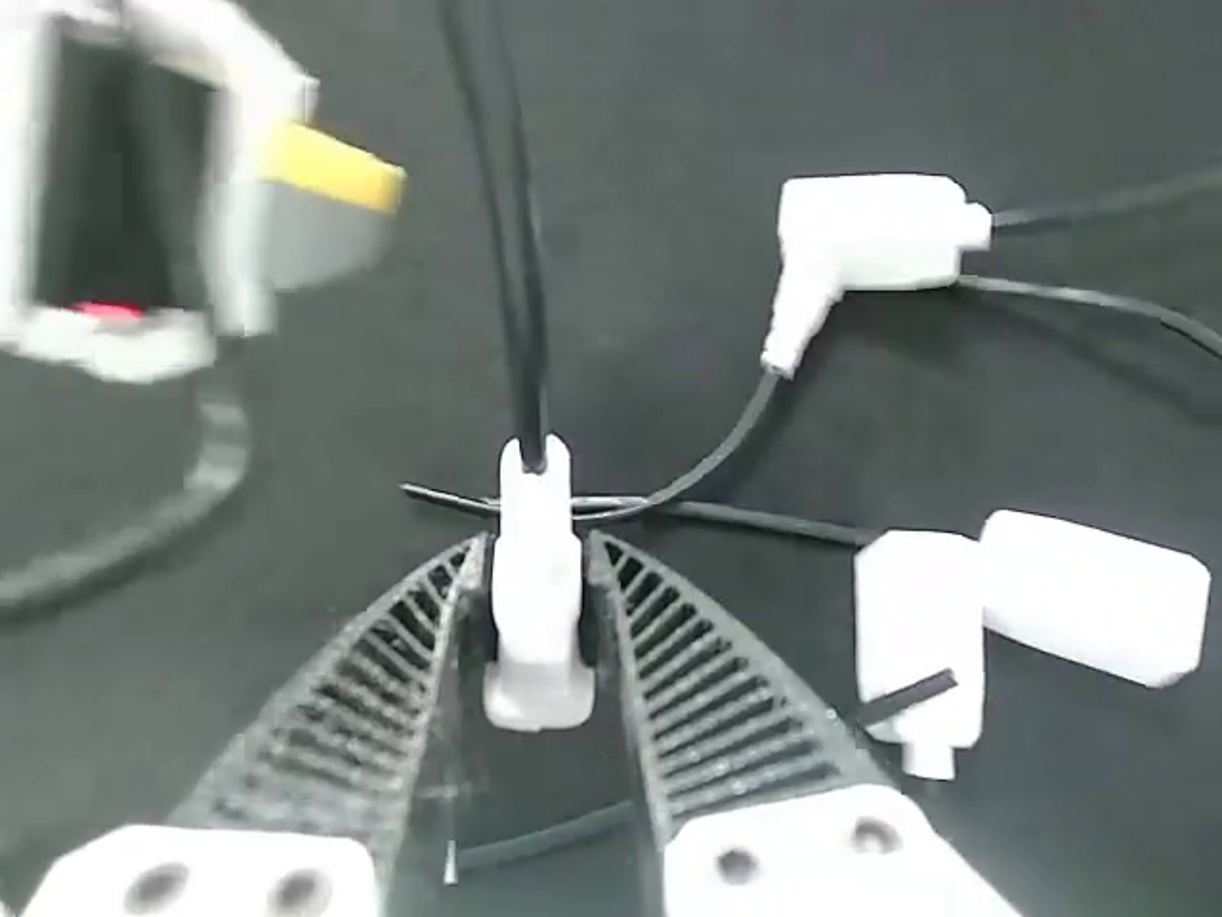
Before I do anything, I need to know how wide the white socket block at (1100, 600) is.
A. 32 mm
B. 85 mm
C. 138 mm
D. 52 mm
A
Depth reading at the white plug at (537, 686)?
A. 31 mm
B. 262 mm
C. 63 mm
D. 128 mm
D
